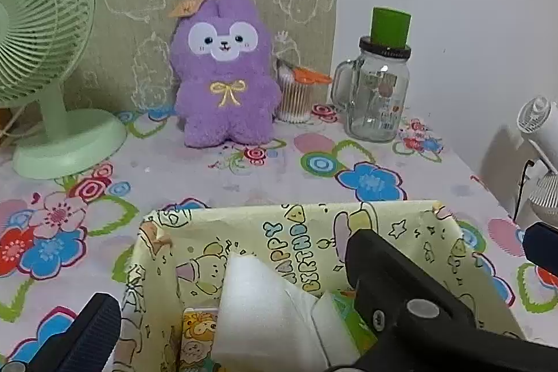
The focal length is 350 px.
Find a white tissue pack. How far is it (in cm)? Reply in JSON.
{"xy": [268, 321], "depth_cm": 18.4}
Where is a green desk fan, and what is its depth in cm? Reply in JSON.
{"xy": [10, 39], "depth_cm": 25.0}
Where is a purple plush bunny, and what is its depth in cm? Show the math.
Pixel: (222, 73)
Edges: (175, 75), (271, 65)
Span in pixels = sqrt((271 - 175)^2 + (75 - 65)^2) = 97 px
Actual span ≈ 12.6 cm
Depth = focal length * actual span / span in pixels = 350 * 12.6 / 97 = 45.5 cm
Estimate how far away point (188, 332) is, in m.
0.212
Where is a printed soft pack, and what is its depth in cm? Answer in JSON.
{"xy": [198, 365], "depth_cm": 19.2}
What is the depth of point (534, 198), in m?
0.577
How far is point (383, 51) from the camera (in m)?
0.397
